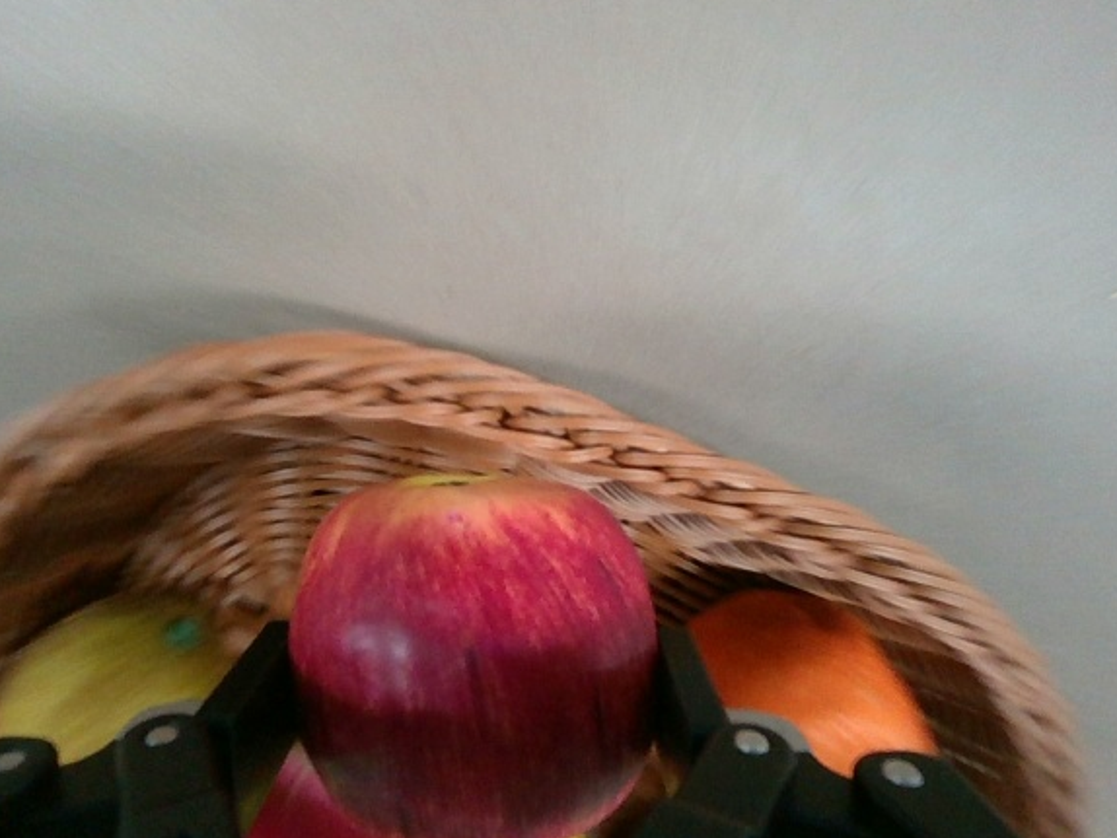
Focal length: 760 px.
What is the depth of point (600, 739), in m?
0.12
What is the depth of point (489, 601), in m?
0.12
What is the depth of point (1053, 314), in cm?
23.8
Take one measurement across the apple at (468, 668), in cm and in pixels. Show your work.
True size ≈ 6.3 cm
Edges: (296, 677), (653, 660)
Size in the image = √((653 − 296)² + (677 − 660)²) = 357 px
